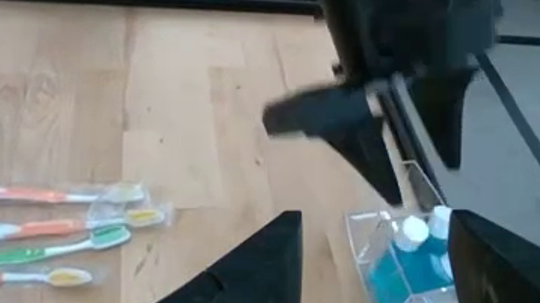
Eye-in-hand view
Input: Relative to the white cap @ (411, 234), which way, right or left in the camera view, is the gripper's sideways misalignment?
Output: left
Input: Using only one horizontal arrow key, which one, left or right, walks a crosshair from the toothbrush @ (109, 235) onto the white cap @ (411, 234)?
Output: right
Input: Which half of the frame is the worse place to drop a tool that must not touch the toothbrush @ (109, 235), right or left?
Output: left
